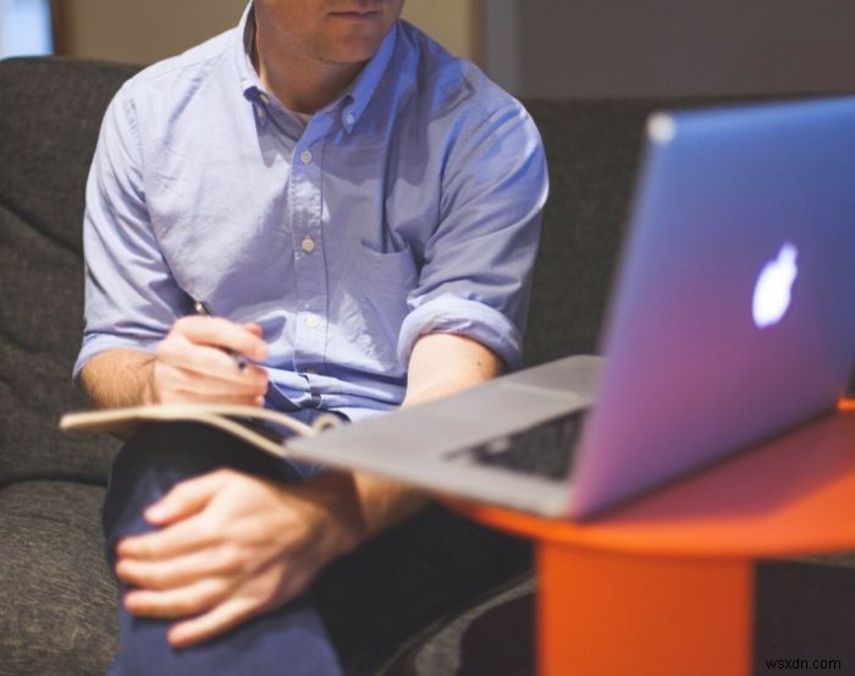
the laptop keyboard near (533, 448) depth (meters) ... 1.55
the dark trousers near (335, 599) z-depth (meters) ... 1.84
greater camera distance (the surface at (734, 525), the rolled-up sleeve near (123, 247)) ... rolled-up sleeve near (123, 247)
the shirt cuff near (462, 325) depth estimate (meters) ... 1.93
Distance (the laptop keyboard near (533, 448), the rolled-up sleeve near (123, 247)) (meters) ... 0.73
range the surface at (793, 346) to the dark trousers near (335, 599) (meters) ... 0.49
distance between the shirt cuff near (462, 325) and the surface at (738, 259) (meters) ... 0.49
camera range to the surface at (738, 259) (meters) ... 1.48
